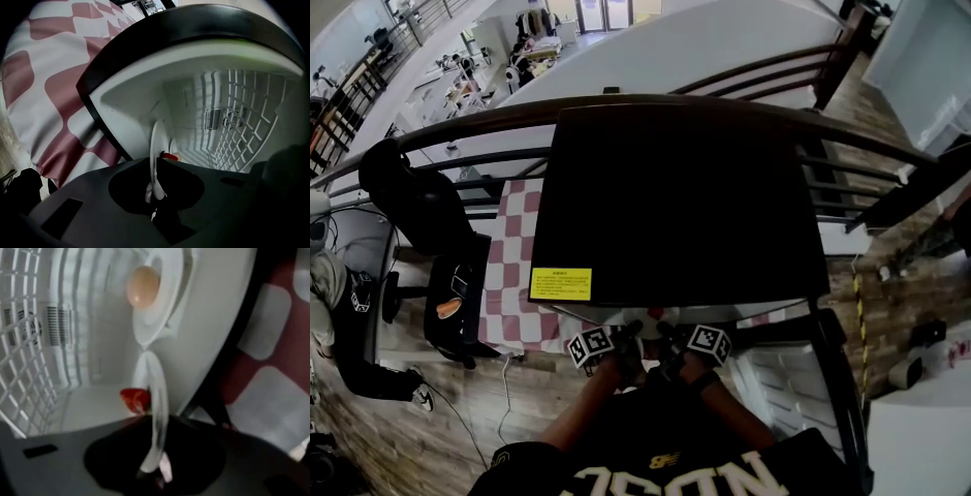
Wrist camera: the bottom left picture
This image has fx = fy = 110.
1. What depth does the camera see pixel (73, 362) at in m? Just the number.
0.231
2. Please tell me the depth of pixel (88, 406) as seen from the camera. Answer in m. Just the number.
0.248
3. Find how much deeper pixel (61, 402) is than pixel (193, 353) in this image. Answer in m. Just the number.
0.137
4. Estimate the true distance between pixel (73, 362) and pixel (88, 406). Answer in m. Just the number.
0.115
